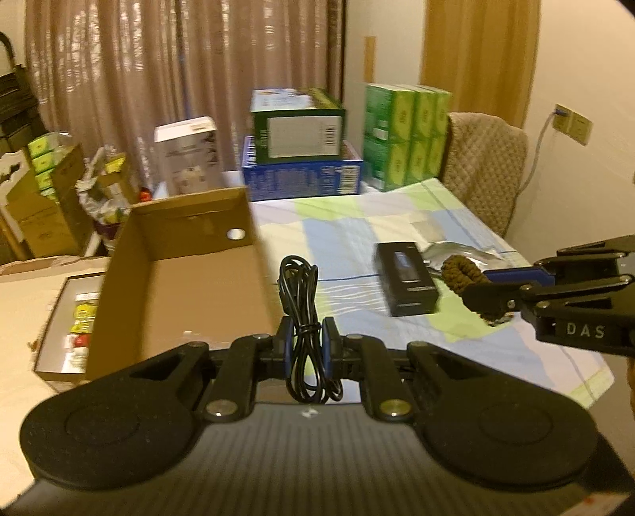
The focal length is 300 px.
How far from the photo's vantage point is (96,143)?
1330 mm

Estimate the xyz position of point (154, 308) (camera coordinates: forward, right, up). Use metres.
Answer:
(0.433, -0.254, -0.094)

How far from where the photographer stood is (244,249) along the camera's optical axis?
1.794 ft

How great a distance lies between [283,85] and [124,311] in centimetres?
142.9

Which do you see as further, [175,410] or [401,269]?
[401,269]

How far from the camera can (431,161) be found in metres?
0.769

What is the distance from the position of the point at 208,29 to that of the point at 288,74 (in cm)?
50.7

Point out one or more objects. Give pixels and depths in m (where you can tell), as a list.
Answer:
- coiled black cable (300,286)
- checked tablecloth (357,234): 0.595 m
- quilted chair (483,167): 0.869 m
- black product box (406,278): 0.446 m
- open cardboard box (174,278): 0.487 m

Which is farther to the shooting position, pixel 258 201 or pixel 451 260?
pixel 258 201

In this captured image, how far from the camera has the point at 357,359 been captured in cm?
9.8

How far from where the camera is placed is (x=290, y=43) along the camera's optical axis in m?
1.247

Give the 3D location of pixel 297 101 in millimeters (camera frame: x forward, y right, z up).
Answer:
(622, -26, 345)

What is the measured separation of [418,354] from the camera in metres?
0.084

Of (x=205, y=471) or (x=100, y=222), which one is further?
(x=100, y=222)

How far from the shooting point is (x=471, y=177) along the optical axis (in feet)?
2.860

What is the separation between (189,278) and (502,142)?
3.426ft

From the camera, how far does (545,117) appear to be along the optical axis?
0.722 meters

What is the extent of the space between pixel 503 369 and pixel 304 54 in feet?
5.142
